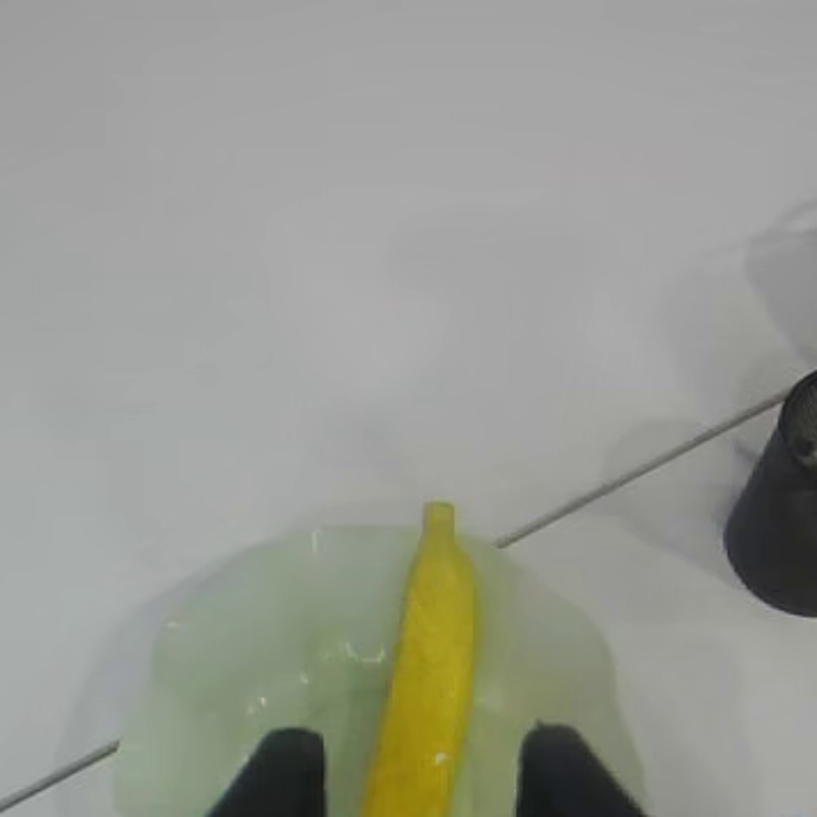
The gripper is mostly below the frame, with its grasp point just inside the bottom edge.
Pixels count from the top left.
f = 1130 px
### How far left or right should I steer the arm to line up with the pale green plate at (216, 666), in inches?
Probably 3.5 inches left.

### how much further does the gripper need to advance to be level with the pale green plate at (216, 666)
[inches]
14.0 inches ahead.

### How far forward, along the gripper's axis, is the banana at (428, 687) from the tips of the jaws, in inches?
Approx. 13.4 inches.

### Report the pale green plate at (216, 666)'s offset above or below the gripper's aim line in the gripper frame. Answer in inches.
Go 7.0 inches down.

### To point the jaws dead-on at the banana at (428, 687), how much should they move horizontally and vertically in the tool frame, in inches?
Move 0.3 inches right and 7.1 inches down.

